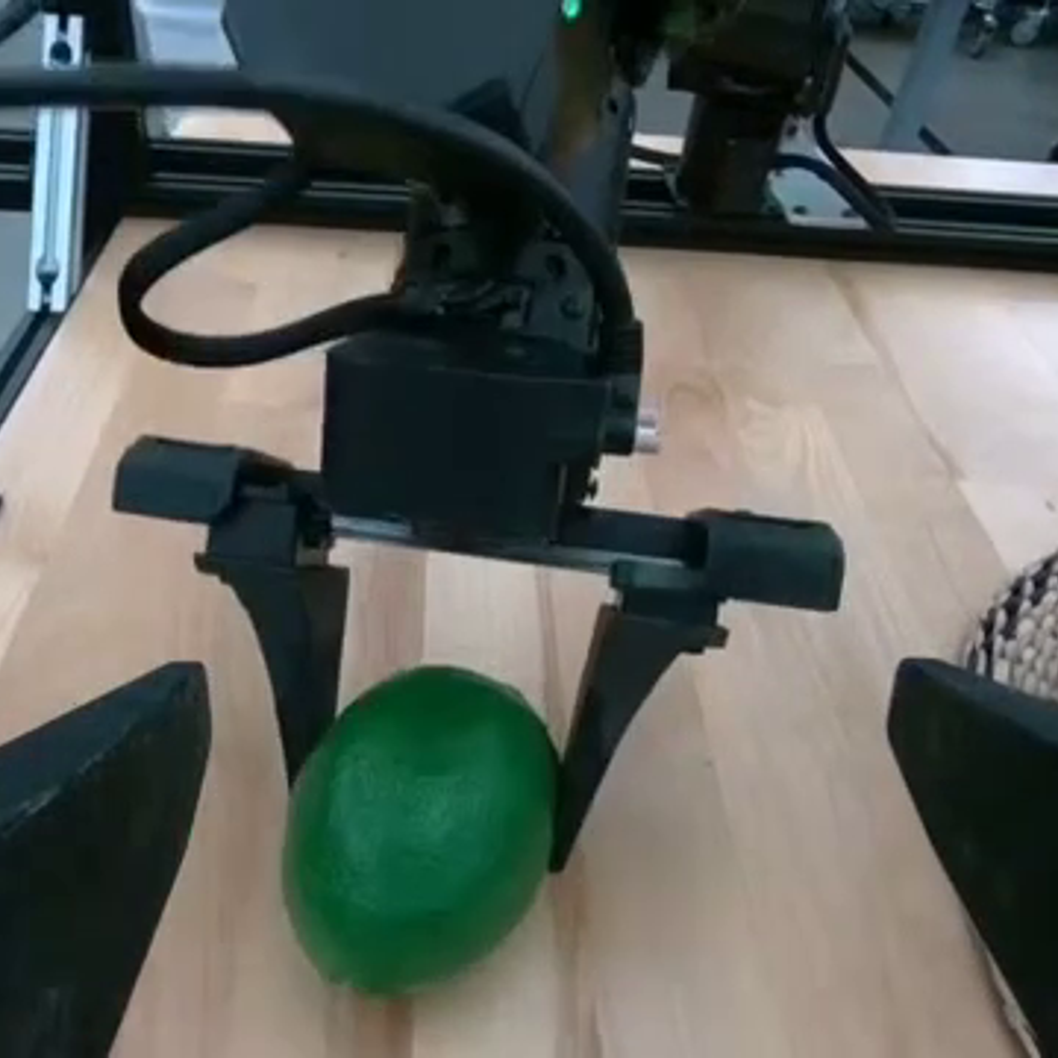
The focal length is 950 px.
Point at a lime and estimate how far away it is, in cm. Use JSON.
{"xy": [421, 824], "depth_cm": 22.3}
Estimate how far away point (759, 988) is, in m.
0.250
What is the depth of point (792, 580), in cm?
21.7
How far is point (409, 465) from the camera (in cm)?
19.1
